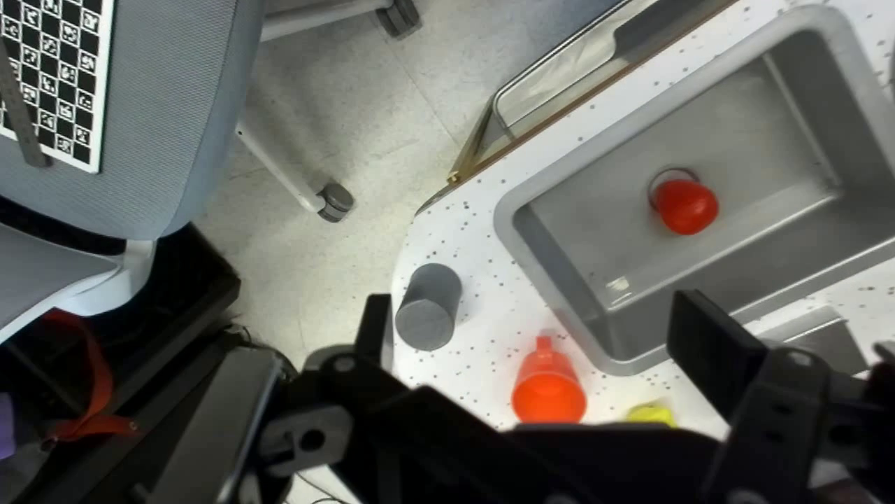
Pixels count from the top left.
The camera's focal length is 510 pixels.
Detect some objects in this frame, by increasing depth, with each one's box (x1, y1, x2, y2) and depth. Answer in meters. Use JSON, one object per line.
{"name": "gray cylinder", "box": [395, 263, 461, 351], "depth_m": 0.356}
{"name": "orange cup", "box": [512, 336, 587, 423], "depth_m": 0.387}
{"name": "gray sink", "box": [495, 6, 895, 374], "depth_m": 0.391}
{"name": "red tomato", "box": [653, 179, 719, 235], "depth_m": 0.397}
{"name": "gray office chair", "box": [0, 0, 418, 342], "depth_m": 0.482}
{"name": "black white calibration board", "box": [0, 0, 114, 173], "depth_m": 0.486}
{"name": "red strap", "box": [43, 309, 136, 441], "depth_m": 0.744}

